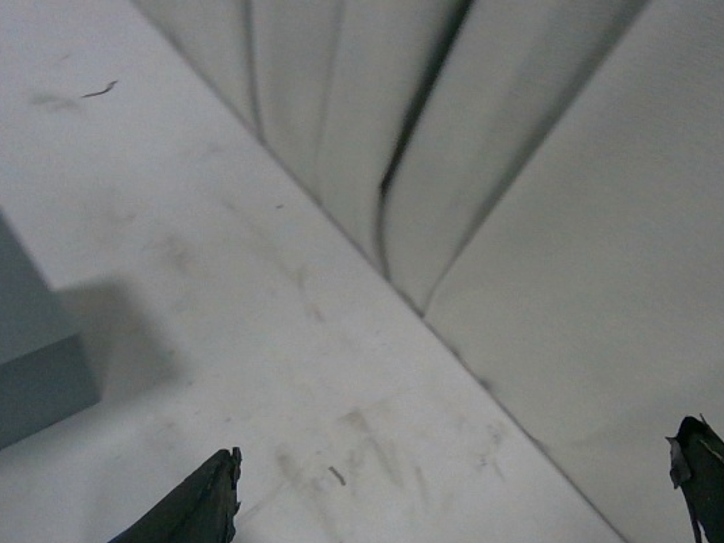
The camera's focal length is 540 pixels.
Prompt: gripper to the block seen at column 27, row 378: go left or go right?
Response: Left.

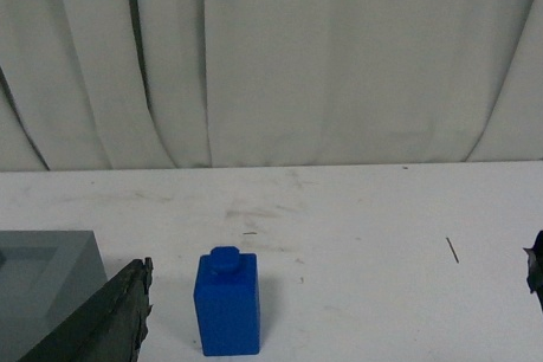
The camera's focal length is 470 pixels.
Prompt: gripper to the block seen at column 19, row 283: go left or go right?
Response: Left.

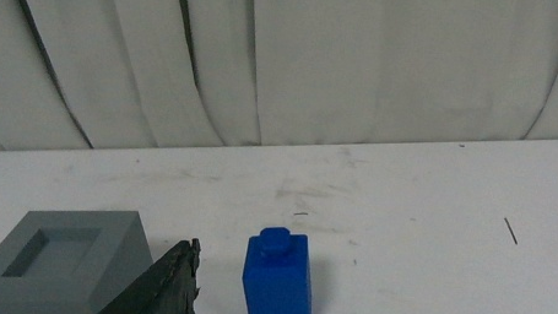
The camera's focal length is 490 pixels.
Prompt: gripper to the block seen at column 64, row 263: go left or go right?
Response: Left.

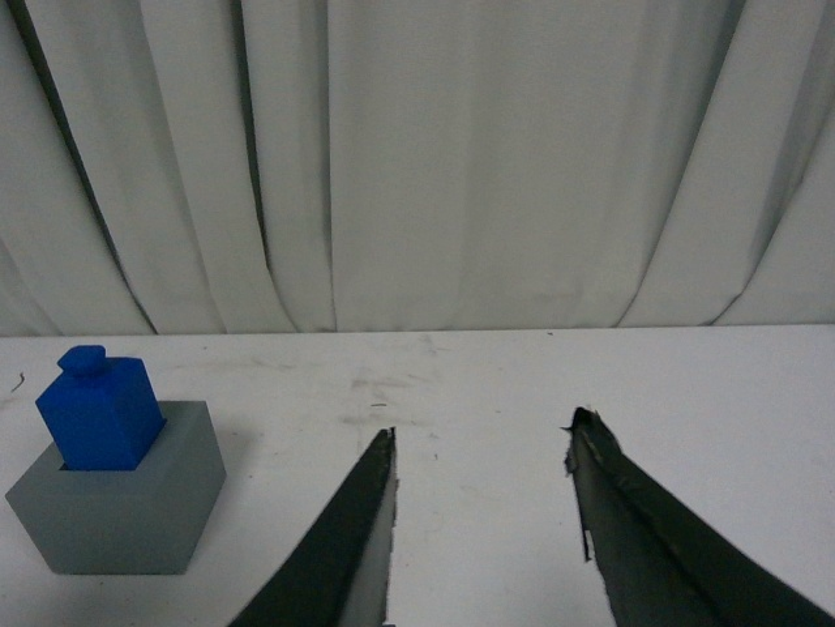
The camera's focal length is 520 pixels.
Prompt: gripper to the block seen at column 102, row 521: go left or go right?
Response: Left.

